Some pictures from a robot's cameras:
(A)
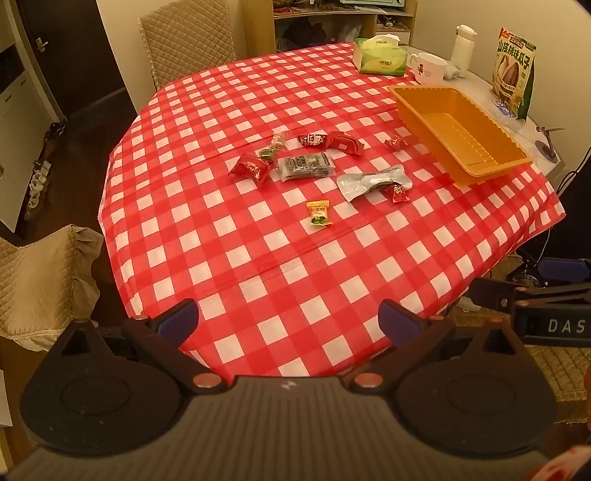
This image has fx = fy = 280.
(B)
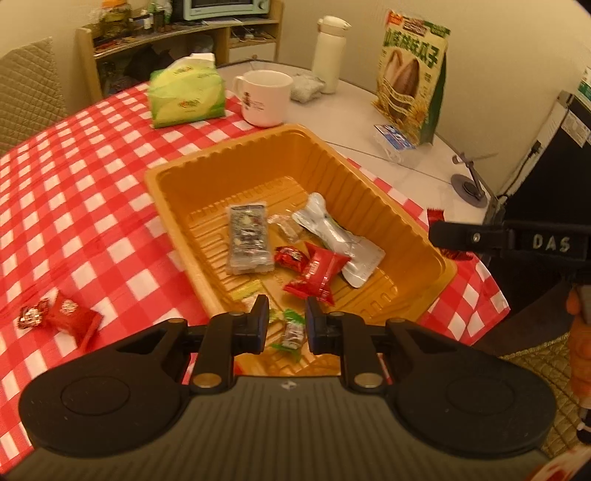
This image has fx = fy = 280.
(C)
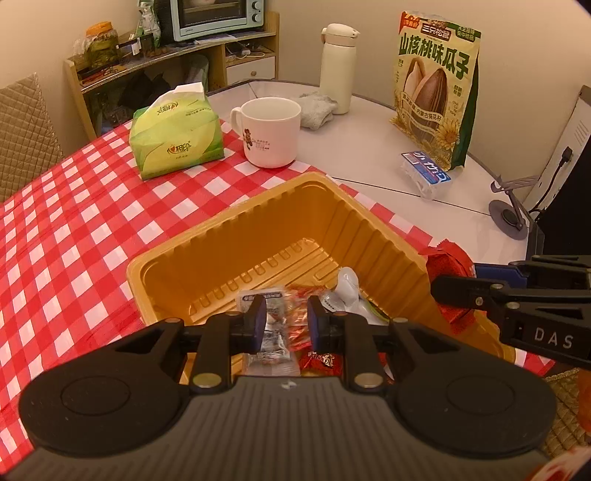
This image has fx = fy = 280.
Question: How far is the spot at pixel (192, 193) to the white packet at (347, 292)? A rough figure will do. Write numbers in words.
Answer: Nine inches.

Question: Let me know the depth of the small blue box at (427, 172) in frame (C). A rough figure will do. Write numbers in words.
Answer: Fourteen inches.

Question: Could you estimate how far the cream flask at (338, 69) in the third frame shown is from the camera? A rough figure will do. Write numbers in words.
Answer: Eighteen inches.

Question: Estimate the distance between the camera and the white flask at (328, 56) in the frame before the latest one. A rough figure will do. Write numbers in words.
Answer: Twenty inches.

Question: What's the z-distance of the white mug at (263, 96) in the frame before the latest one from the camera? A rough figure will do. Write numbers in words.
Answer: Sixteen inches.

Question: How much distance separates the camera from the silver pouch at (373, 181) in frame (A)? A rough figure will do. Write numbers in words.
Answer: Sixteen inches.

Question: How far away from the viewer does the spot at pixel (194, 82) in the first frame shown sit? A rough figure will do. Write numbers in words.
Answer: Twenty-six inches.

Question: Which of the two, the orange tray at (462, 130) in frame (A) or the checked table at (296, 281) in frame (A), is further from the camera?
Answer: The orange tray.

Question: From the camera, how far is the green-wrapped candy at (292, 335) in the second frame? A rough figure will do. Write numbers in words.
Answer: Nine inches.

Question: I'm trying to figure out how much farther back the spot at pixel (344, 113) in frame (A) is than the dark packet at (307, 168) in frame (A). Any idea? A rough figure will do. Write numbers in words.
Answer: Four inches.

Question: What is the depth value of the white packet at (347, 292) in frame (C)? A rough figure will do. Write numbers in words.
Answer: Nine inches.

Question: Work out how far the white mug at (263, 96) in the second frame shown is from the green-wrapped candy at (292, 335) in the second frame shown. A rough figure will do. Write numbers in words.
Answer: Fourteen inches.

